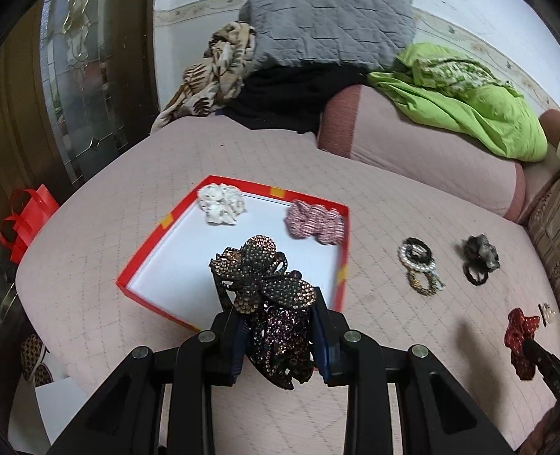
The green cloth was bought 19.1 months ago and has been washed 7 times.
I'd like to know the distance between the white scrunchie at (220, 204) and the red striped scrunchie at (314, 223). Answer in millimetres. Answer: Straight line: 143 mm.
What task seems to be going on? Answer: The gripper seems to be sorting hair accessories onto a tray.
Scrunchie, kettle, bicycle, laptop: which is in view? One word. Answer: Scrunchie
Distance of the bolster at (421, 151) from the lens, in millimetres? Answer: 529 mm from the camera.
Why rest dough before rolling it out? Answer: Resting relaxes the gluten, so the dough rolls out more easily without springing back.
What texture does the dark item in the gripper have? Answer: Shiny, with sparkly dots
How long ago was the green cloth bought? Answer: 19.1 months ago
